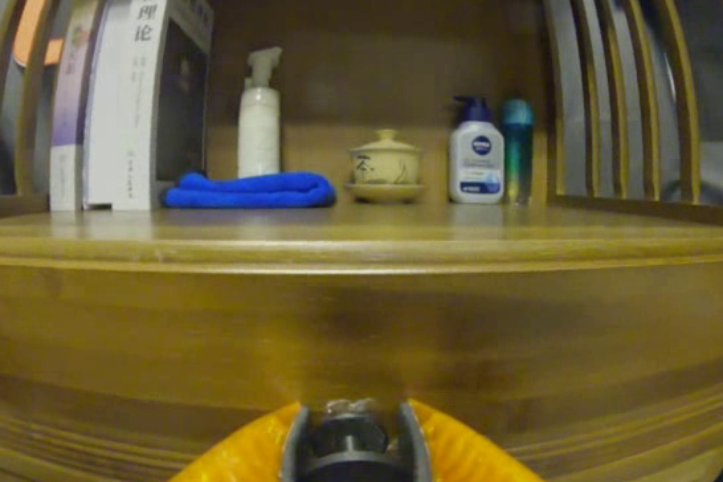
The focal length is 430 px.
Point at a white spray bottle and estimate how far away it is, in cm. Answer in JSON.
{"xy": [258, 121], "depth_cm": 42.1}
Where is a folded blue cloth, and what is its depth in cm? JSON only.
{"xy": [250, 190], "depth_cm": 33.5}
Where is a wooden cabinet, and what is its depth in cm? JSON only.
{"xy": [337, 352], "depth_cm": 13.3}
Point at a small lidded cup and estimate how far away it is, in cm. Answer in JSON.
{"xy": [385, 160], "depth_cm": 41.0}
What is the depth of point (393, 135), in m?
0.438
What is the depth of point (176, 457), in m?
0.134
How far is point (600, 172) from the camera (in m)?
0.393
